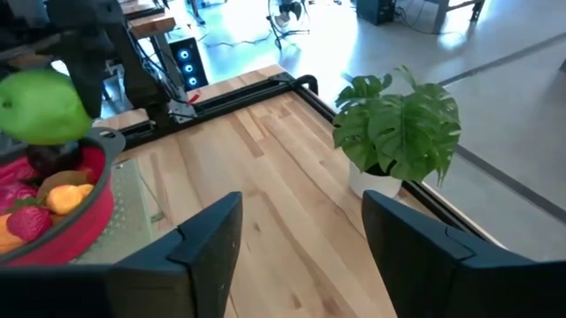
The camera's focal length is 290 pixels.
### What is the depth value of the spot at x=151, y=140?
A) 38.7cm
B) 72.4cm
B

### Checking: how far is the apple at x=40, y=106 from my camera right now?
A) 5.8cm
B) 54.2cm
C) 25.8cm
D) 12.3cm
C

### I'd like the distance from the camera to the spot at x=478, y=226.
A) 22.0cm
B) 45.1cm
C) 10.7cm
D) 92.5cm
B

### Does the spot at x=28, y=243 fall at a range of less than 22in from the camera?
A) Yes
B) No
A

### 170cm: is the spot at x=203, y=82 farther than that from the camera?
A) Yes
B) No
A

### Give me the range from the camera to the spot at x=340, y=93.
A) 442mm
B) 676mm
A

